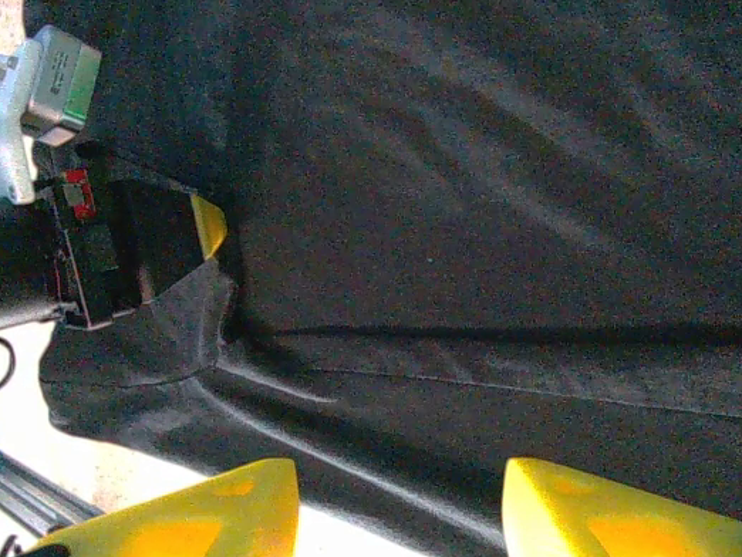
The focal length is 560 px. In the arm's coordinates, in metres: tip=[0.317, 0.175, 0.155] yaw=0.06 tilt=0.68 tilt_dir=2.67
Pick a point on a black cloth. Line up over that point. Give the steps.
Black cloth: at (523, 172)
Spot straight below the gripper: (614, 328)
Error right in the image ≈ -0.037 m
Error up in the image ≈ 0.058 m
Image right, in the arm's axes = (cos(yaw), sin(yaw)) = (cos(0.06), sin(0.06)) = (0.998, 0.060)
Image up, in the arm's axes = (-sin(yaw), cos(yaw)) = (-0.060, 0.998)
Move = error right * image right + error up * image up = -0.037 * (0.998, 0.060) + 0.058 * (-0.060, 0.998) = (-0.040, 0.056) m
New position = tip + move = (0.317, 0.175) + (-0.040, 0.056) = (0.277, 0.231) m
Distance to move = sqrt((-0.040)^2 + 0.056^2) = 0.069 m
Already lined up (within 0.02 m)? 0.069 >= 0.02, so no
